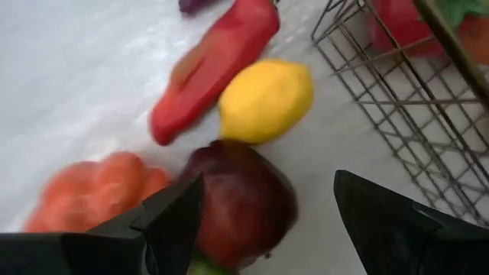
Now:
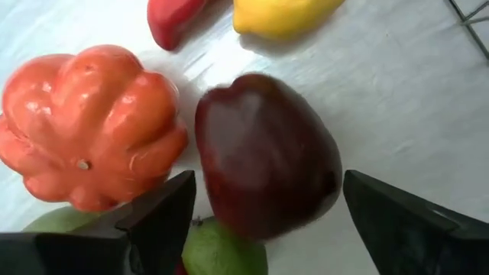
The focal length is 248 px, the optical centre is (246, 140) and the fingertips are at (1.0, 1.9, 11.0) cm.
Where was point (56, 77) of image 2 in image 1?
[87, 180]
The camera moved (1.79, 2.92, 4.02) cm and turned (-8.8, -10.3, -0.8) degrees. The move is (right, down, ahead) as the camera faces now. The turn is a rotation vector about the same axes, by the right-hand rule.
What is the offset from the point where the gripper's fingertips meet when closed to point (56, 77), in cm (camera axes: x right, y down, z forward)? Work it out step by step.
Match in image 1: (87, 180)
Lens distortion: small
Without the rotation = (87, 180) rotated by (8.8, 10.3, 0.8) degrees = (145, 138)
Parallax in x = 145 − 56 = 89 px
Pixels from centre = 145 − 246 = -101 px
Depth = (focal length × move right − pixels from centre × move ahead) / parallax = (248 × 1.79 − (-101) × 4.02) / 89 = (443.92 − (-406.02)) / 89 = 849.94 / 89 = 9.5 cm
Right of the camera = (x − centre x) × depth / focal length = (56 − 246) × 9.5 / 248 = -7.3 cm
Down from the camera = (y − centre y) × depth / focal length = (77 − 140) × 9.5 / 248 = -2.4 cm
Offset = (right, down, depth) − fingertips = (-7.3, -2.4, 9.5) − (1.0, 1.9, 11.0) = (-8.3, -4.3, -1.5) cm
Would closing now pinch that exact spot? no
